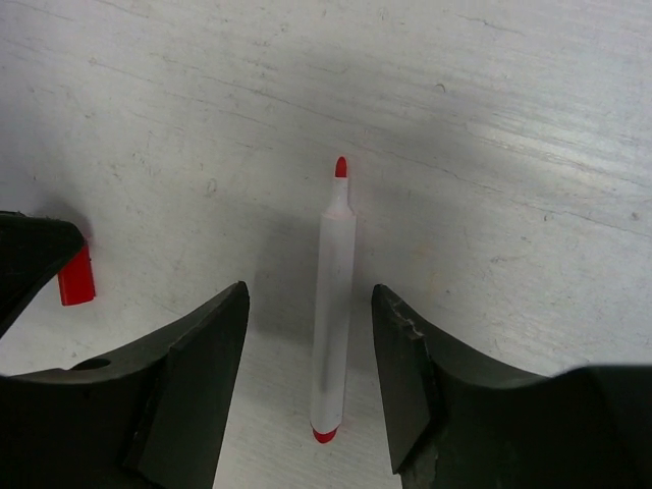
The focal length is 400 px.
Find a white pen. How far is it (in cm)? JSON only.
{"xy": [329, 343], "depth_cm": 15.4}
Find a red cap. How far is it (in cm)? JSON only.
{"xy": [75, 284], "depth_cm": 17.7}
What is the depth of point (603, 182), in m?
0.123
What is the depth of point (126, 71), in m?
0.154
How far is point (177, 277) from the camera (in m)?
0.171
